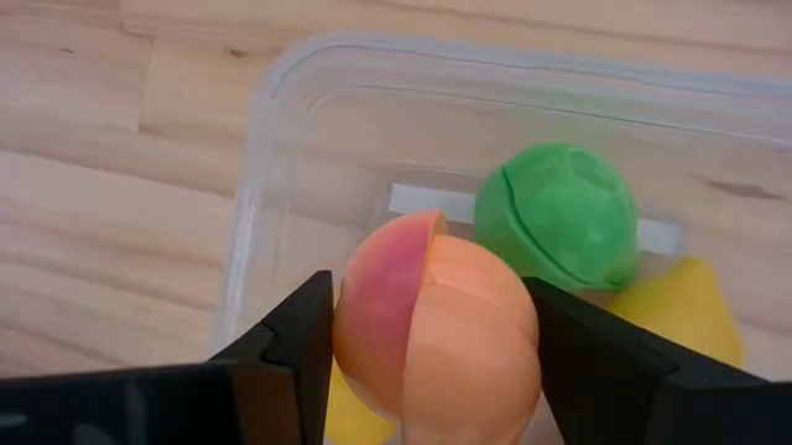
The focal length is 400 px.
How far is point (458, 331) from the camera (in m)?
0.076
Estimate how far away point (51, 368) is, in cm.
21.0
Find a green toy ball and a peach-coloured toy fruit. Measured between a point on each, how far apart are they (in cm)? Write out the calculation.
Green toy ball: at (557, 218), depth: about 12.4 cm
Peach-coloured toy fruit: at (436, 325), depth: about 7.5 cm
Offset in the image plane: about 4.8 cm
Depth offset = 12.4 - 7.5 = 4.9 cm
Total distance = sqrt(offset in the image plane^2 + depth offset^2) = sqrt(4.8^2 + 4.9^2) = 6.9 cm
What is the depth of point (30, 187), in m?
0.209
